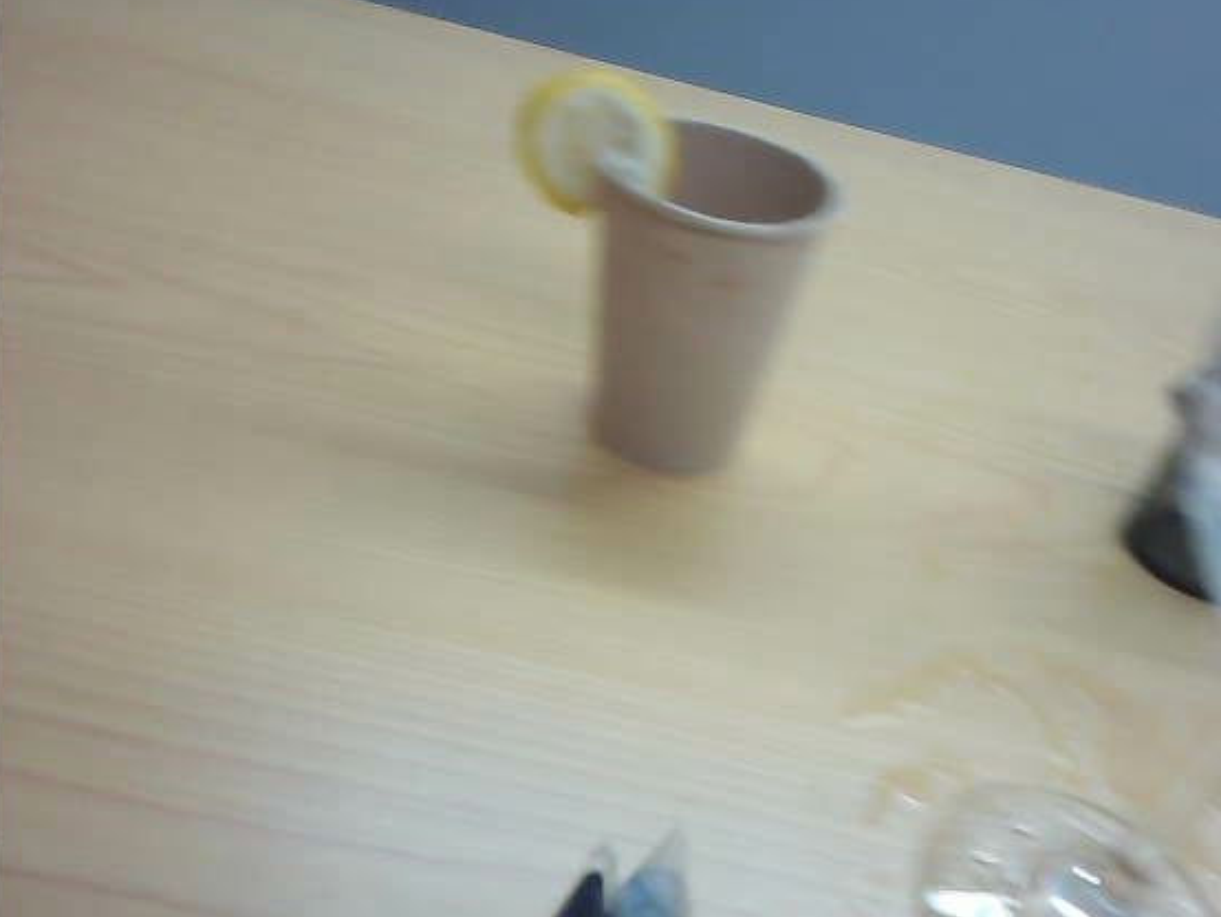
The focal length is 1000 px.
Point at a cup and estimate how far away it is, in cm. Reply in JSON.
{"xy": [704, 263], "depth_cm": 27.1}
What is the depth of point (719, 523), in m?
0.315
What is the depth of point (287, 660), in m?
0.241
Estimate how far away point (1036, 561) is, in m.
0.336
